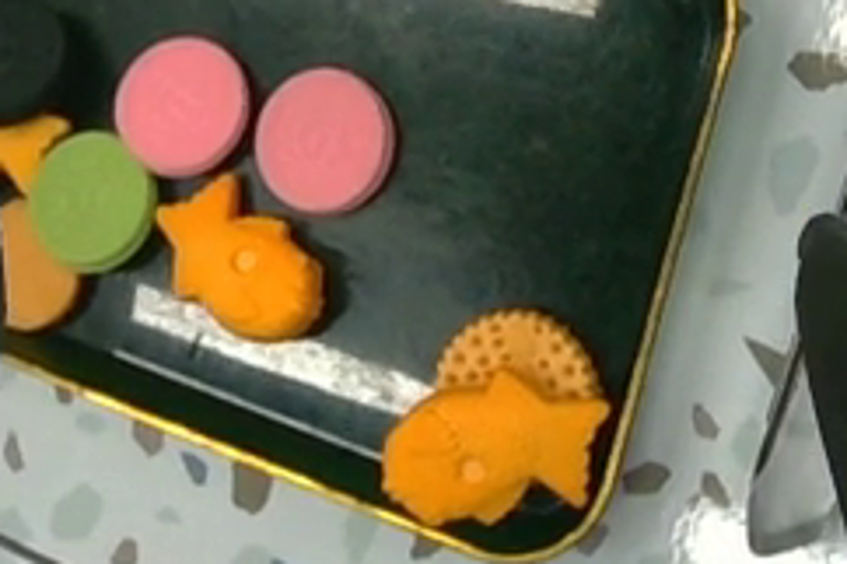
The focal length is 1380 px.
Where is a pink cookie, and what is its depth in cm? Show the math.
Position in the image: (323, 131)
Edges: (325, 68), (325, 211)
Size in the image = 211 - 68 = 143 px
Real size ≈ 4.4 cm
Distance = focal length · real size / size in the image = 1380 · 4.4 / 143 = 42.5 cm
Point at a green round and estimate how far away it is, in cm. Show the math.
Position in the image: (89, 187)
Edges: (48, 247), (134, 161)
Size in the image = √((134 - 48)² + (247 - 161)²) = 122 px
Real size ≈ 3.9 cm
Distance = focal length · real size / size in the image = 1380 · 3.9 / 122 = 44.1 cm
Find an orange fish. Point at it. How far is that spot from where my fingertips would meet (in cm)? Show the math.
Where the fingertips would meet: pixel (396, 250), depth ≈ 14.9 cm
Orange fish: pixel (236, 264), depth ≈ 41.5 cm
Forward = object depth - fingertip depth = 41.5 - 14.9 = 26.6 cm
Right of the fingertips ≈ -5.1 cm
Down from the fingertips ≈ 3.6 cm
Total distance = √(forward² + right² + down²) = √(26.6² + (-5.1)² + 3.6²) = 27.3 cm
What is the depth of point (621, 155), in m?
0.391
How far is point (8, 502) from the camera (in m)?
0.458
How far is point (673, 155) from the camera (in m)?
0.385
